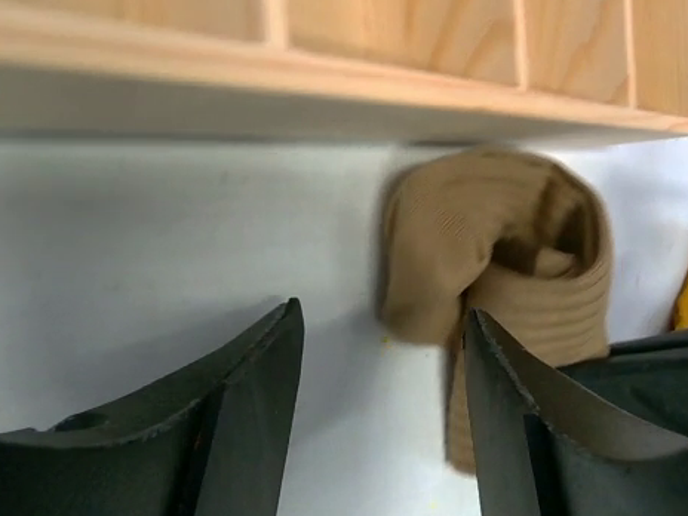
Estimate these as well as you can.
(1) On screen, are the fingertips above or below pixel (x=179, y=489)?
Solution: above
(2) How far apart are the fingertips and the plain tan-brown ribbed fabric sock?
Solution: 5.9 centimetres
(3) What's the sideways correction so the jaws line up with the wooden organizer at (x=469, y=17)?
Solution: right: 2.2 centimetres
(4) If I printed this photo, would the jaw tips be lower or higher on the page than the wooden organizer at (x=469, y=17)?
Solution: lower
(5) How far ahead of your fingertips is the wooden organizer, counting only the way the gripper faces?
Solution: 6.5 centimetres
